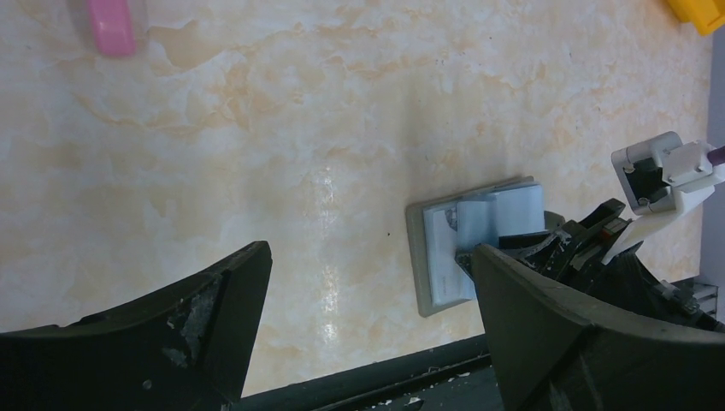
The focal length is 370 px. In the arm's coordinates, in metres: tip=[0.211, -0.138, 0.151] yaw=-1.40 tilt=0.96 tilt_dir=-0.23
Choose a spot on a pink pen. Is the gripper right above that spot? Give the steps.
Pink pen: pixel (109, 40)
Going straight down, the gripper lands at: (275, 229)
Offset right in the image ~ -0.098 m
Offset up in the image ~ 0.107 m
Image right, in the arm's axes = (cos(yaw), sin(yaw)) = (cos(-1.40), sin(-1.40)) = (0.170, -0.985)
Image up, in the arm's axes = (-sin(yaw), cos(yaw)) = (0.985, 0.170)
Move = offset right * image right + offset up * image up = -0.098 * (0.170, -0.985) + 0.107 * (0.985, 0.170) = (0.089, 0.115) m
Target = tip + move = (0.211, -0.138) + (0.089, 0.115) = (0.300, -0.023) m
Length of the move = sqrt(0.089**2 + 0.115**2) = 0.145 m
Lined up (within 0.02 m)? 0.145 >= 0.02, so no
